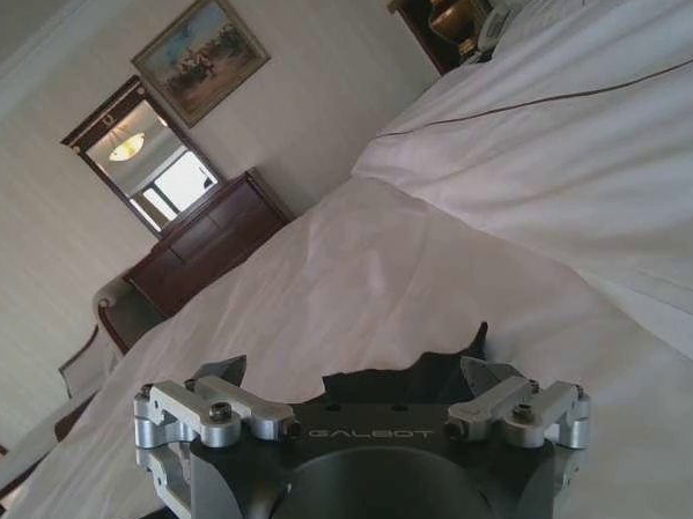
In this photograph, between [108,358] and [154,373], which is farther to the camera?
[108,358]

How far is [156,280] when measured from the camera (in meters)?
3.142

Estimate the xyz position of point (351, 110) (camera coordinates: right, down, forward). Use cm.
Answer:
(3.3, -113.0, 343.6)

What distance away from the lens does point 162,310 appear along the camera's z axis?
3.202m

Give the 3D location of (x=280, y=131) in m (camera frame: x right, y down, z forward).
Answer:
(-0.501, -0.971, 3.418)

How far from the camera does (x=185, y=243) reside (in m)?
3.101

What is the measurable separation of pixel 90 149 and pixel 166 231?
80.0 centimetres

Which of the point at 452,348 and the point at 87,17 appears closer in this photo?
the point at 452,348

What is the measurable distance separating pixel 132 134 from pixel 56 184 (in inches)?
27.54

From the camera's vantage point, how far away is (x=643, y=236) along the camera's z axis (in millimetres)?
291

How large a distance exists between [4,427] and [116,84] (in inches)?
117.96

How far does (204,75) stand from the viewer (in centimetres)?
325.6

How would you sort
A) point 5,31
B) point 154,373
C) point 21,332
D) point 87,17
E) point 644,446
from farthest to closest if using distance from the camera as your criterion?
point 21,332 → point 87,17 → point 5,31 → point 154,373 → point 644,446

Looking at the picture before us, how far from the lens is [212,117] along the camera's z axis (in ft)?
10.943

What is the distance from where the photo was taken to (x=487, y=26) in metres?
1.917

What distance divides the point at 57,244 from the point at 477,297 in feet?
12.492

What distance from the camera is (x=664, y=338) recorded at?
0.870 ft

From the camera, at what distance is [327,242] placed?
93.5 cm

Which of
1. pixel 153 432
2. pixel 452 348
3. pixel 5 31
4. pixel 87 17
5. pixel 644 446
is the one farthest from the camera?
pixel 87 17

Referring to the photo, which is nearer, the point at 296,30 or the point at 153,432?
the point at 153,432

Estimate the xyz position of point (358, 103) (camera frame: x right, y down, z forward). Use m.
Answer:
(0.085, -1.180, 3.430)

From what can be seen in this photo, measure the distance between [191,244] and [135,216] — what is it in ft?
2.126

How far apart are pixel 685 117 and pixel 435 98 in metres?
0.847
